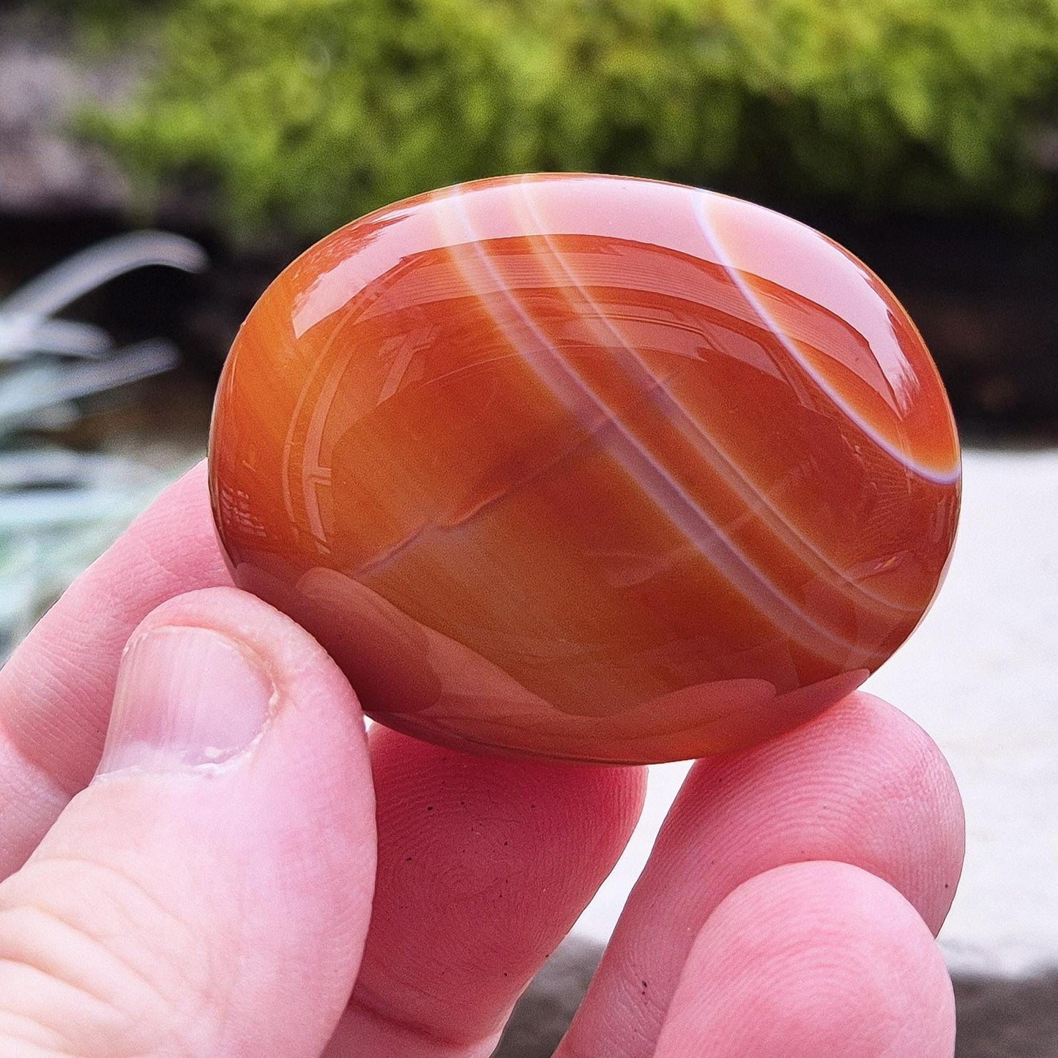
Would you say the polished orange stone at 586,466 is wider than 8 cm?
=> nope
